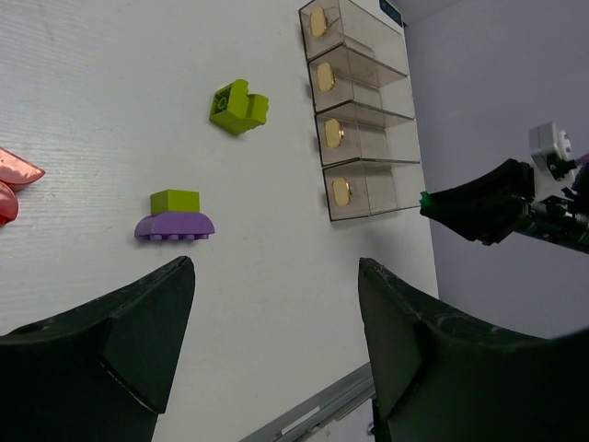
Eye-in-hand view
Question: On a round trip from its current spot to the yellow-green brick near 168,200 and back, does the gripper's outbound leg head left in the camera view?
Answer: yes

Question: Suppose a fan blew on the yellow-green brick near 168,200 from the side that faces the centre of the picture. Which way would it get pushed, left or right?
Answer: left

